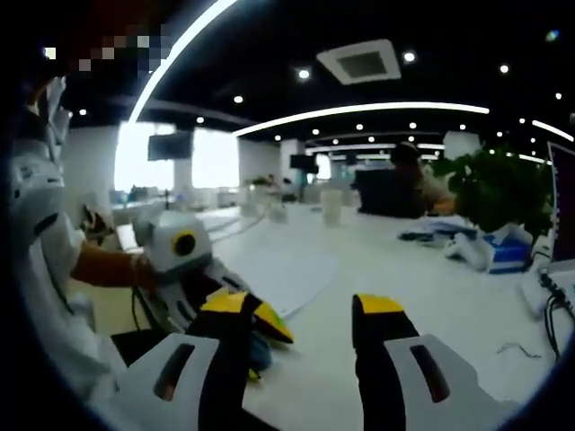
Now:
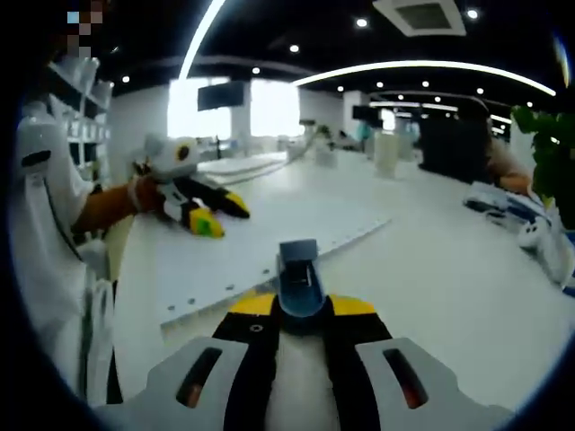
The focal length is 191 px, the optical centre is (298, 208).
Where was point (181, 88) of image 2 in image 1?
[130, 132]
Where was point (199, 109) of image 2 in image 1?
[149, 159]
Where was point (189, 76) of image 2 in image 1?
[138, 120]
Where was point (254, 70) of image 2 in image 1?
[199, 119]
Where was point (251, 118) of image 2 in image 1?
[192, 169]
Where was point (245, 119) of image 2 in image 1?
[188, 170]
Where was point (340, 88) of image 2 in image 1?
[278, 137]
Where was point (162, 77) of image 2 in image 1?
[112, 117]
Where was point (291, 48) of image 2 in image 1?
[235, 99]
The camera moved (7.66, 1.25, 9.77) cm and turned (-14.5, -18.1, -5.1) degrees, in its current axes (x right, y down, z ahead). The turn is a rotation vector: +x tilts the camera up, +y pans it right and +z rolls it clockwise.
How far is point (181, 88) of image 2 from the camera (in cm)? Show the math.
Match in image 1: (130, 132)
Lens distortion: too large to triangulate
Depth ≈ 315.5 cm
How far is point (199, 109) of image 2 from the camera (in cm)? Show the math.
Match in image 1: (149, 159)
Lens distortion: too large to triangulate
Depth ≈ 186.6 cm
